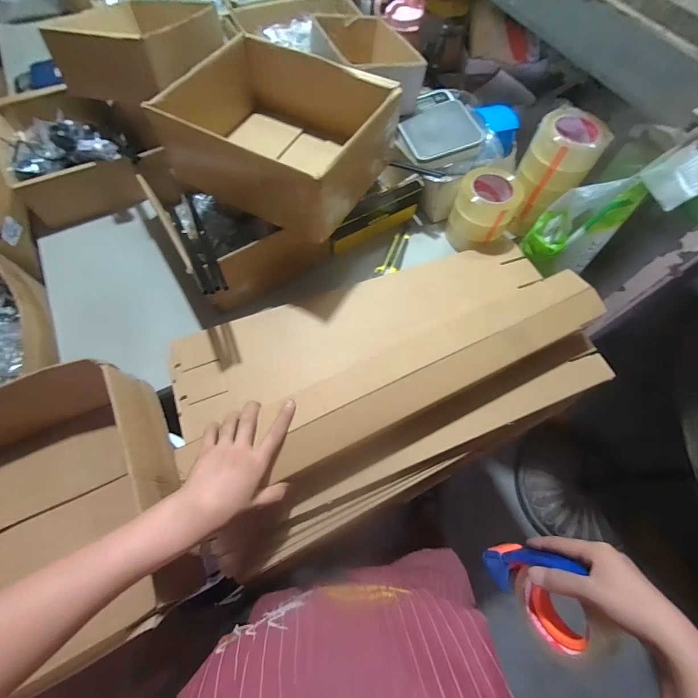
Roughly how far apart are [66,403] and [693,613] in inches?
66.31

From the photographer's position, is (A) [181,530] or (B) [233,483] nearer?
(A) [181,530]

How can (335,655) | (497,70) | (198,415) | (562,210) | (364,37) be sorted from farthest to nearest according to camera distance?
(497,70)
(364,37)
(562,210)
(198,415)
(335,655)

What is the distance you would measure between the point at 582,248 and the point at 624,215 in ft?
0.267

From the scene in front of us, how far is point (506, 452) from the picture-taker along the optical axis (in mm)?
1290

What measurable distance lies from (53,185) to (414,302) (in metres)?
0.738

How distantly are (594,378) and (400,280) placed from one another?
1.253 feet

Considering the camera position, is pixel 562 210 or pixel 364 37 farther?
pixel 364 37

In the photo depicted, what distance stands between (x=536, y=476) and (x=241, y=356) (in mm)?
1195

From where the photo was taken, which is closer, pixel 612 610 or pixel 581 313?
pixel 612 610

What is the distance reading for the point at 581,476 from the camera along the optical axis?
122.4 centimetres

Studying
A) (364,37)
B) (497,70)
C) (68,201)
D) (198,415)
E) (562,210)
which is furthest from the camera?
(497,70)

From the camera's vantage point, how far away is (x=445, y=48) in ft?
3.200

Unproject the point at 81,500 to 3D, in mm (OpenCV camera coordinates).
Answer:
(-378, 214, 483)

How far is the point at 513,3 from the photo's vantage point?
1.994 feet

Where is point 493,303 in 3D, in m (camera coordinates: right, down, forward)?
(0.250, -0.078, 0.593)

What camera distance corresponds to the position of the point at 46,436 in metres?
0.543

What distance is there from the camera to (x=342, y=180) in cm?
49.4

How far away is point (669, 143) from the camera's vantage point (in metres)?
0.529

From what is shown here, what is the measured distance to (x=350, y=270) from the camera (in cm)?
68.6

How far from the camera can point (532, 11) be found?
596 mm

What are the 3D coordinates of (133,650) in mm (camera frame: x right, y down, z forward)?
(-398, 557, 633)

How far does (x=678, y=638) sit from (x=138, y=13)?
1.364m
